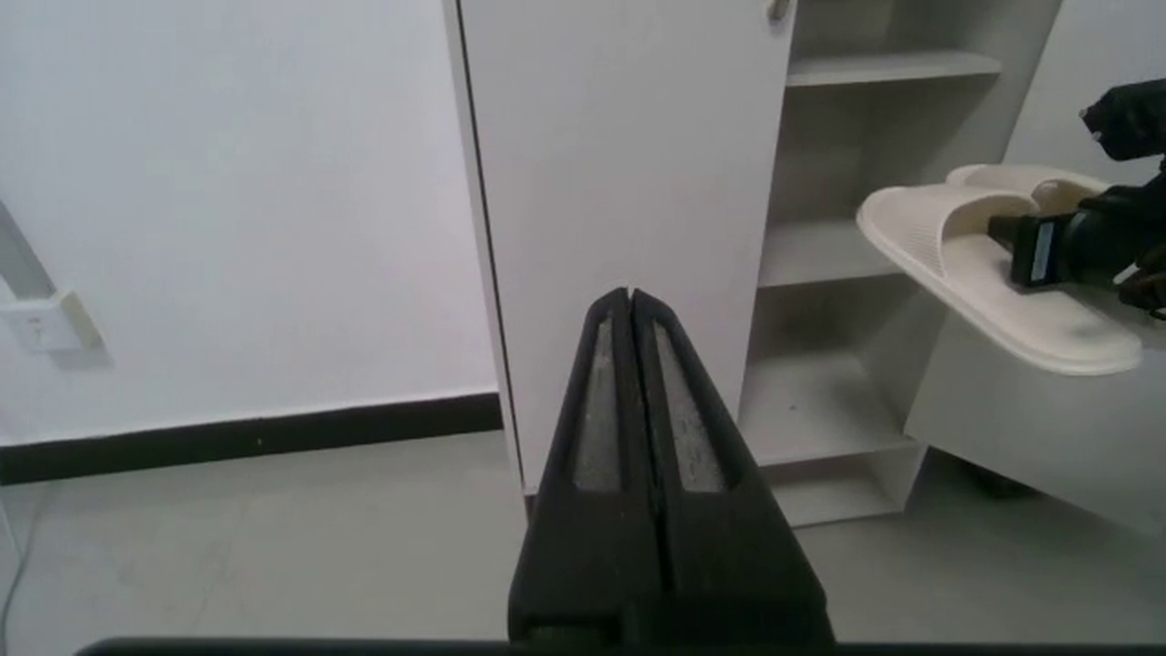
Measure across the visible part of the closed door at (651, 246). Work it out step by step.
Actual span ≈ 21.6 cm
Opposite edges: (490, 246), (762, 246)
Span in the image = 762 - 490 = 272 px
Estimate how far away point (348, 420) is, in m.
0.781
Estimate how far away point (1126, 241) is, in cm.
28.4
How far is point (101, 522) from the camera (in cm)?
73.0
